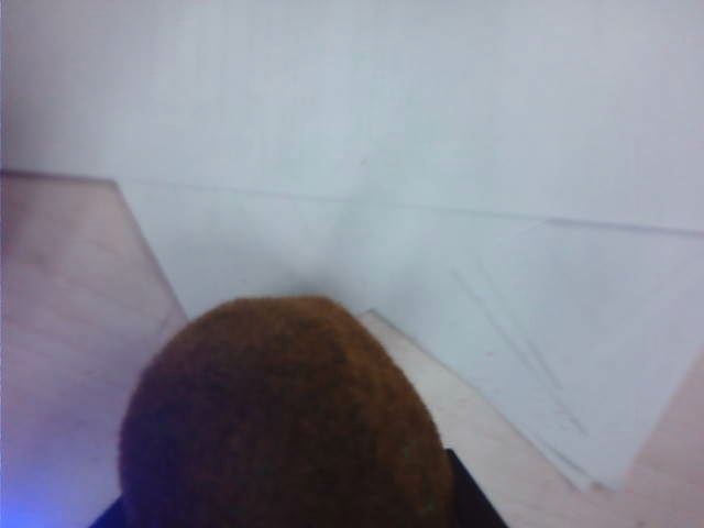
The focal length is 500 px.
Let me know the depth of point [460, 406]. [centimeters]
That's 13.6 cm.

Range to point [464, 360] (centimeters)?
Depth: 13.5 cm.

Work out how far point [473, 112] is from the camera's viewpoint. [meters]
Point [473, 112] sits about 0.132 m away.

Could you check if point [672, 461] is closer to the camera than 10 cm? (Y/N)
N

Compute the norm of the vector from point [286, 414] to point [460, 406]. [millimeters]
About 74 mm, straight-line.

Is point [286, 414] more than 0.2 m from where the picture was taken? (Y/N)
N

